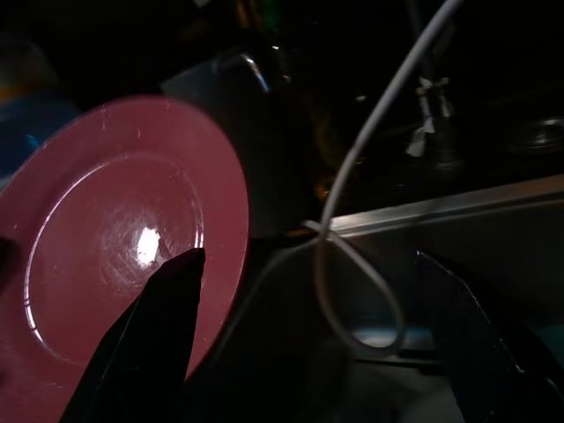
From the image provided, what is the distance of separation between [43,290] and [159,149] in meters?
0.11

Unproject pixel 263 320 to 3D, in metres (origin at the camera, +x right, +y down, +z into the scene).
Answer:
(-0.024, 0.141, 0.447)

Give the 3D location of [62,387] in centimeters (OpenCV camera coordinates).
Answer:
(-11.9, 9.6, 19.0)

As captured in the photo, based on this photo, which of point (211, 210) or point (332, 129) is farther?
point (332, 129)

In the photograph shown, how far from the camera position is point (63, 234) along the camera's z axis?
9.08 inches

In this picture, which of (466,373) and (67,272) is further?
(67,272)

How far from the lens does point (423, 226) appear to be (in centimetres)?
42.8

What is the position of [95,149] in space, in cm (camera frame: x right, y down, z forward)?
(-13.2, -4.2, 24.7)

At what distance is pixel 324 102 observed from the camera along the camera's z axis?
18.15 inches

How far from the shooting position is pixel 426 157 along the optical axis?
1.559 feet

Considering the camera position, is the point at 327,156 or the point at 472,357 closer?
the point at 472,357

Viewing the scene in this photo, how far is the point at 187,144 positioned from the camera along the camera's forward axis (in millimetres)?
207

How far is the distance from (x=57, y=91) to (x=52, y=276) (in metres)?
0.50

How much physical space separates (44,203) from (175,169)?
0.12 m

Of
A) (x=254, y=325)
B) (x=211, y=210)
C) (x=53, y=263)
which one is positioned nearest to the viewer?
(x=211, y=210)

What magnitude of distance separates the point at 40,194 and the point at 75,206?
41 mm

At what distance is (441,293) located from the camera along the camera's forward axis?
9.4cm

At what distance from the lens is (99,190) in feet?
0.75

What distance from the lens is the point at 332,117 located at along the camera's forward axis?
18.66 inches

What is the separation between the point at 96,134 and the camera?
0.828ft

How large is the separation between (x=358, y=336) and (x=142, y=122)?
0.41 meters

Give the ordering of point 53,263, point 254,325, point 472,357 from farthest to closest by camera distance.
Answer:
1. point 254,325
2. point 53,263
3. point 472,357

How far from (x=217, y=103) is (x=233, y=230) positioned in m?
0.27
